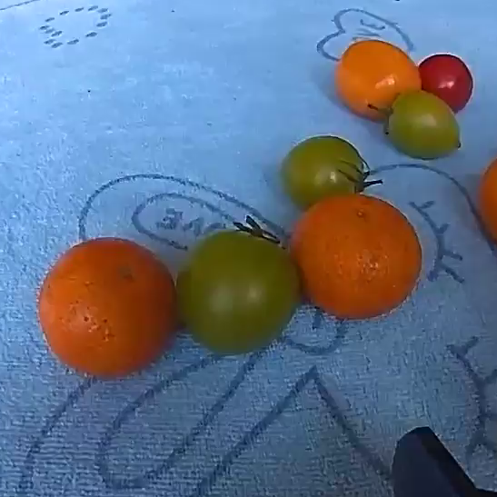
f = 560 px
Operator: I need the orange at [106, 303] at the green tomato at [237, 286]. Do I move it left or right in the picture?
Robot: right
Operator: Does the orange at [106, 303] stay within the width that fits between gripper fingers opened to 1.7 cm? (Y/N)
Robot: N.
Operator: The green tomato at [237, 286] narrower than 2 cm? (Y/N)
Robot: N.
